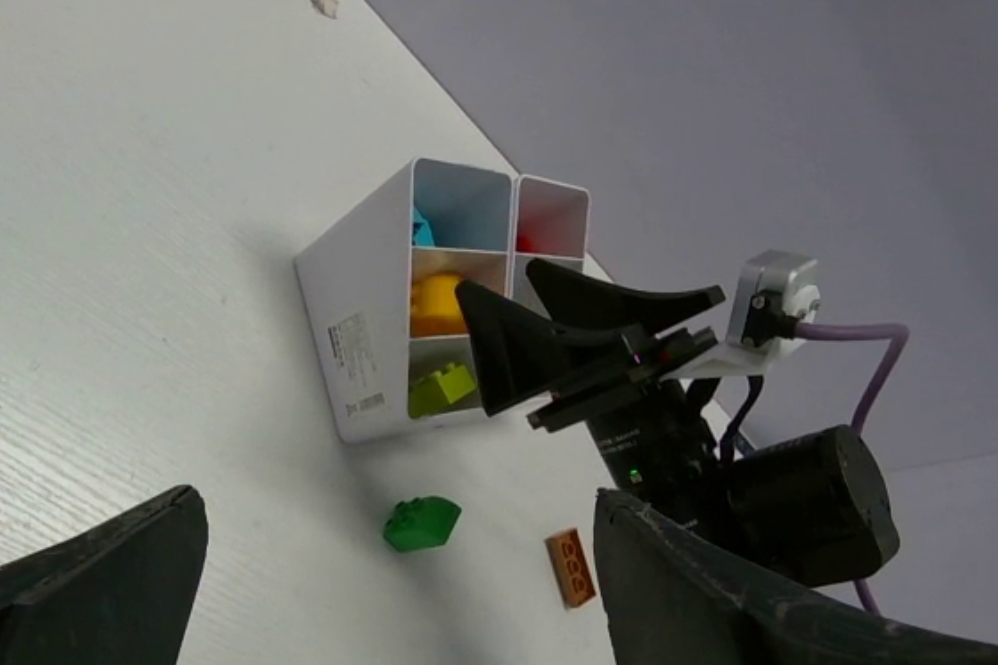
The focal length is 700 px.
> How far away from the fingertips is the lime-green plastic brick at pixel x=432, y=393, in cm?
around 32.6 cm
